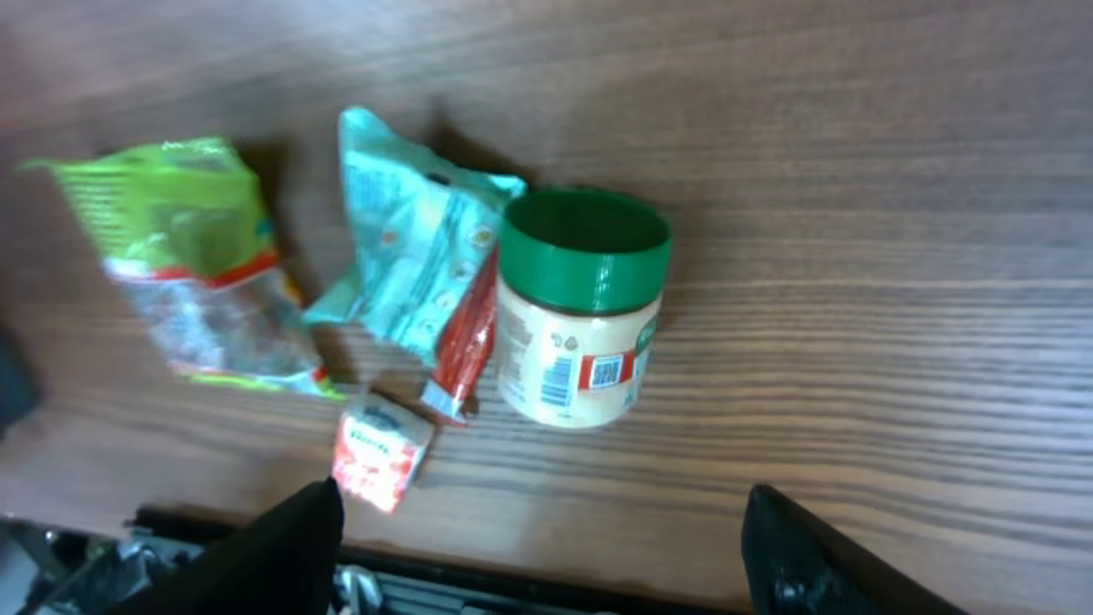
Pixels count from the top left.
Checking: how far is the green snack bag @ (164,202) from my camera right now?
28.5 cm
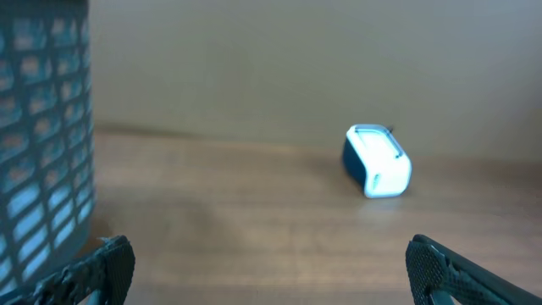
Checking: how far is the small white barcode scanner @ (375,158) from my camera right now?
47.4 cm
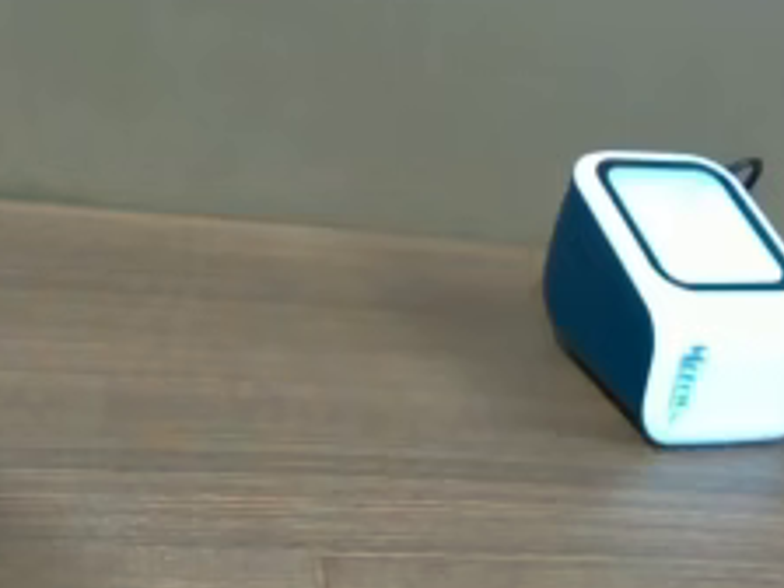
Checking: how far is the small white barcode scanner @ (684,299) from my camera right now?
45.7 cm
